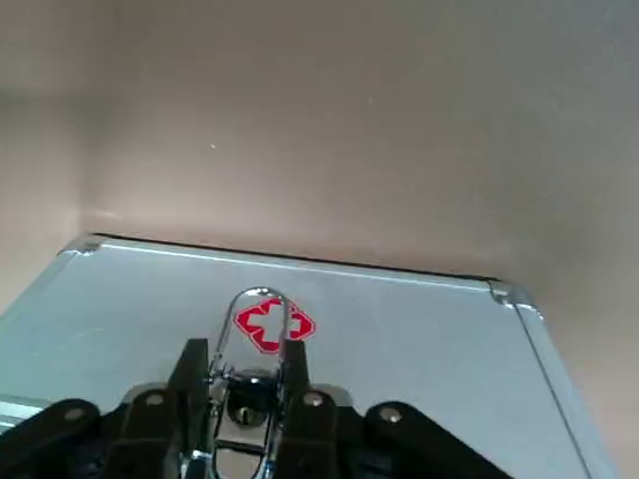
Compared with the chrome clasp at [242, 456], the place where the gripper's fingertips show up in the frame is higher.
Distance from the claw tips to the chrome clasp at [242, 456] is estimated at 3.0 centimeters.
